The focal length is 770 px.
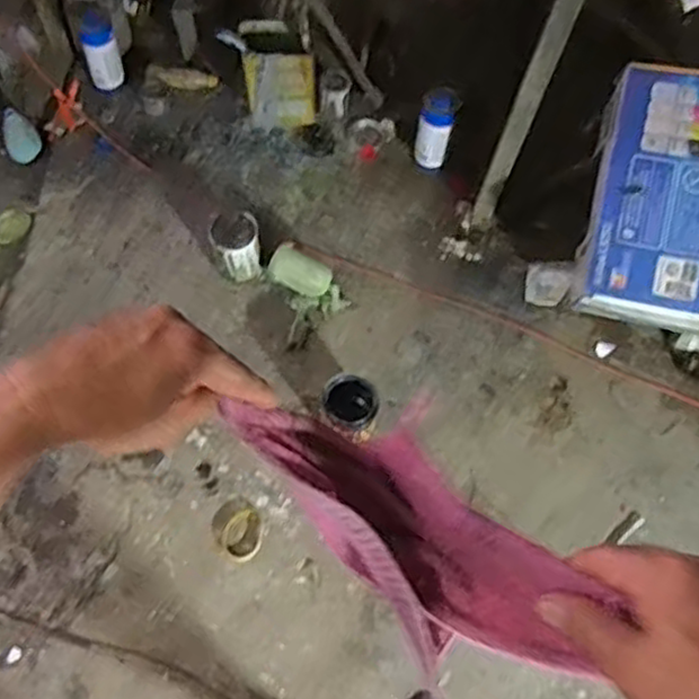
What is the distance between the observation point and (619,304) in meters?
1.377

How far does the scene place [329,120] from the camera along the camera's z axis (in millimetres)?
1830

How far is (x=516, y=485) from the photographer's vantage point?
1.535m

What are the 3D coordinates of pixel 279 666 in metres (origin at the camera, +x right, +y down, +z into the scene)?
(-0.126, 0.551, 1.383)

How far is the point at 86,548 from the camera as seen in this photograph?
1.441 m

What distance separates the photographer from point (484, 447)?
154.3cm

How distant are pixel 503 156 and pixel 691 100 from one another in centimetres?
33.4

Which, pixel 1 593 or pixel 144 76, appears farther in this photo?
pixel 144 76

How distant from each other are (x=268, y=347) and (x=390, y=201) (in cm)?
46.4

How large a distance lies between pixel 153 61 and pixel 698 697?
192.9 cm

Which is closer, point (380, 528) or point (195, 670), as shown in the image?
point (380, 528)

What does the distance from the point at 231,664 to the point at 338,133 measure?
1175 millimetres

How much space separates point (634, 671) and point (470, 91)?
2065mm

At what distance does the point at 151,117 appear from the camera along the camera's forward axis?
1.809m

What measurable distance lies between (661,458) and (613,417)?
11.2 centimetres

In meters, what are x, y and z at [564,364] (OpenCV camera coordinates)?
(0.437, 0.028, 1.611)

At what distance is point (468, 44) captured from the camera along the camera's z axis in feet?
7.052

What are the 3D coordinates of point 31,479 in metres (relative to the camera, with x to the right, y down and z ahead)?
(-0.632, 0.257, 1.510)

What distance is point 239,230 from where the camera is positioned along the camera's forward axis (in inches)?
61.54

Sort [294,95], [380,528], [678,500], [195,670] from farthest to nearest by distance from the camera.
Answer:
[294,95], [678,500], [195,670], [380,528]

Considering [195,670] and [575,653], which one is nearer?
[575,653]

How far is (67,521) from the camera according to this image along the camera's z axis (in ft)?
4.789

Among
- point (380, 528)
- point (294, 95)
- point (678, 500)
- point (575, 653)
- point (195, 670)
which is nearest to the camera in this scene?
point (575, 653)
